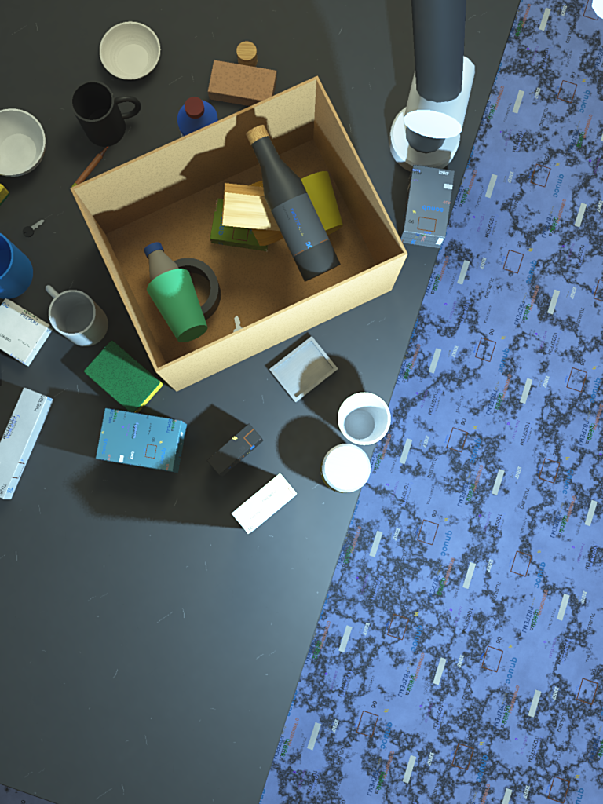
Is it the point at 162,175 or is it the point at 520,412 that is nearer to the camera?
the point at 162,175

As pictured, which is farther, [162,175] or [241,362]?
[241,362]

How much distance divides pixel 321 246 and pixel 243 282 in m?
0.243

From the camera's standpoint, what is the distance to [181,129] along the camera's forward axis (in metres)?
1.419

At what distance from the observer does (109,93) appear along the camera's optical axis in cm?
145.6

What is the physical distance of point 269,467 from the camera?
4.817ft

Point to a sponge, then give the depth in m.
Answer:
[123,378], 1.452 m

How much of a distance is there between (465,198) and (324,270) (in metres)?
1.123

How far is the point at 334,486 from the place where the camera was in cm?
135.7

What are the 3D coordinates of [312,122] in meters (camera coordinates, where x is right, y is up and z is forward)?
(0.017, 0.459, 1.461)

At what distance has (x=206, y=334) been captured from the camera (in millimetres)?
1490

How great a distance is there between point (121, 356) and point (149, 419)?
0.127 metres

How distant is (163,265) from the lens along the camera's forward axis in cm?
140.5

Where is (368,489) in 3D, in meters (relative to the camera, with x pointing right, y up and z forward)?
(0.167, -0.217, 2.206)

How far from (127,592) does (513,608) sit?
1.103m

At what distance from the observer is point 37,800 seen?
2116 millimetres

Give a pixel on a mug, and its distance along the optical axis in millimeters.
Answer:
(95, 107), 1519 millimeters

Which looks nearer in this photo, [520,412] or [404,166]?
[404,166]

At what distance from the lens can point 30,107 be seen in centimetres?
153.6
